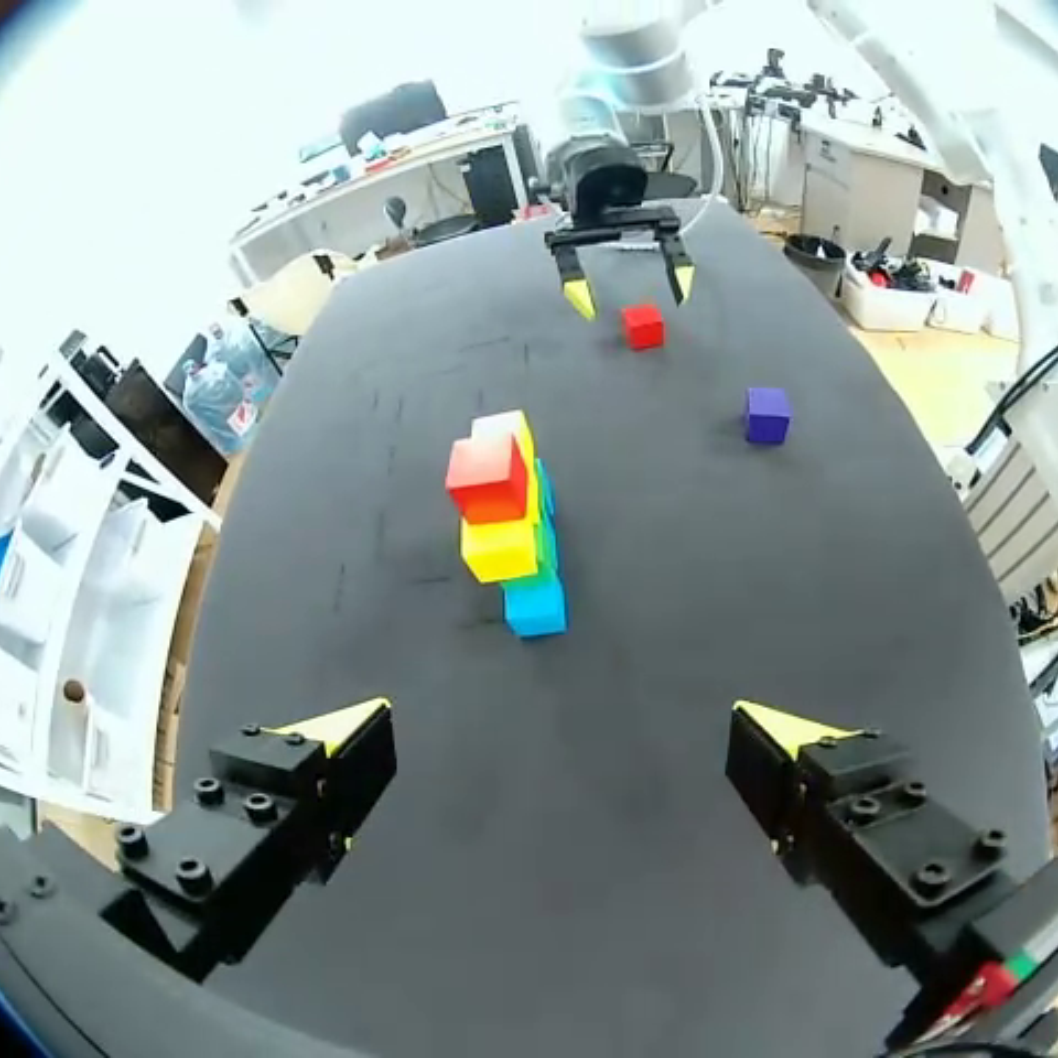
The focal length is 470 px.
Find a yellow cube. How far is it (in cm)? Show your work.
Location: (501, 549)
Opposite edges: (461, 551), (538, 551)
Span in the image = 538 - 461 = 77 px
Real span ≈ 3.6 cm
Distance from the camera = focal length · real span / span in the image = 470 · 3.6 / 77 = 22.0 cm
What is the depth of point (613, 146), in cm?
31.2
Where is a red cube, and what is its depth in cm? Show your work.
Location: (486, 483)
Opposite edges: (482, 436), (491, 522)
Span in the image = √((491 - 482)² + (522 - 436)²) = 86 px
Real span ≈ 4.0 cm
Distance from the camera = focal length · real span / span in the image = 470 · 4.0 / 86 = 21.9 cm
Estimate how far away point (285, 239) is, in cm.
231.8
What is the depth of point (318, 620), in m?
0.318
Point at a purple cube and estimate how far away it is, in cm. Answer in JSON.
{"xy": [765, 408], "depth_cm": 30.5}
